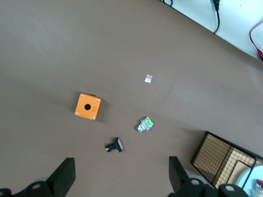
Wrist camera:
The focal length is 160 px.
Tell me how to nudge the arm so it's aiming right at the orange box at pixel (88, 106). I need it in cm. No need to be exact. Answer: left 14, up 1
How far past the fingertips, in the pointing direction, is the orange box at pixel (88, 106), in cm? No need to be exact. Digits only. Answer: 39
